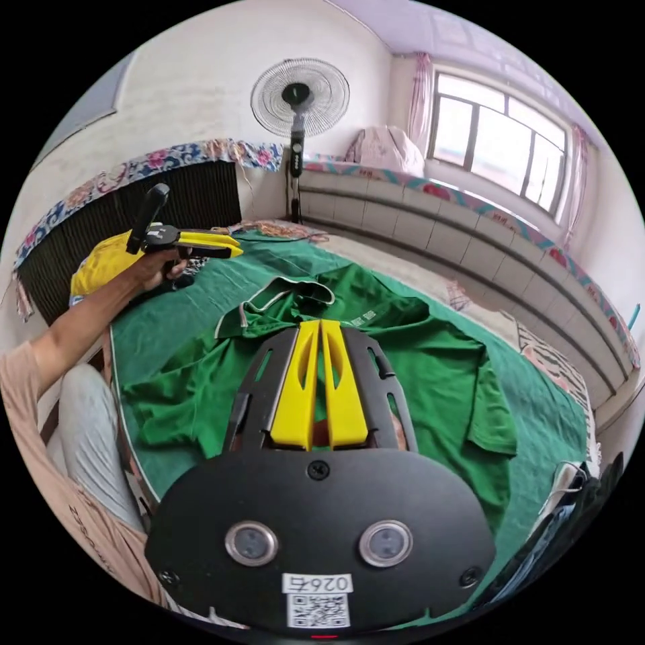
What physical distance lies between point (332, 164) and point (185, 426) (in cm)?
168.6

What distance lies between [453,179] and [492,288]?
2395 millimetres

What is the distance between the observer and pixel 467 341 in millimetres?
451

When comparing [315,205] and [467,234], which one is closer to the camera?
[467,234]

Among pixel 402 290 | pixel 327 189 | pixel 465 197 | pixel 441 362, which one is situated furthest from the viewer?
pixel 327 189

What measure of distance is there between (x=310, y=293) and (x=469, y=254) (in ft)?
3.79

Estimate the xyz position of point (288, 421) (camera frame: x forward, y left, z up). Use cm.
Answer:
(6.4, 1.3, -3.5)

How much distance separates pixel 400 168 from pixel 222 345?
2375 millimetres

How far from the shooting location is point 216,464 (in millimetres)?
43

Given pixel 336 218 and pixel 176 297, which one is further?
pixel 336 218

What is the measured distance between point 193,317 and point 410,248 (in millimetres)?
1331

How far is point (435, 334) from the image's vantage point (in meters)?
0.47

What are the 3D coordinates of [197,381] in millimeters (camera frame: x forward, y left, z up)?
(342, 272, -118)

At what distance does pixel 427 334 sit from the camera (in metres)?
0.47

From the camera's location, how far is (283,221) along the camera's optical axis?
1.16 meters

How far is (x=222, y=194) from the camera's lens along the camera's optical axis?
978 mm

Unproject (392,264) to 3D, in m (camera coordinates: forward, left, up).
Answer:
(0.779, -0.296, 0.271)

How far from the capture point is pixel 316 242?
2.882 ft

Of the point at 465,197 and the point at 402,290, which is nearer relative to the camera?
the point at 402,290

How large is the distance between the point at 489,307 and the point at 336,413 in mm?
880

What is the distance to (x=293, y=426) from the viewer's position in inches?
2.47

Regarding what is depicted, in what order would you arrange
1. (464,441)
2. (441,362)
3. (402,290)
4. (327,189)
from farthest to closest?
1. (327,189)
2. (402,290)
3. (441,362)
4. (464,441)

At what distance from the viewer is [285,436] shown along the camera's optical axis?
0.06 meters
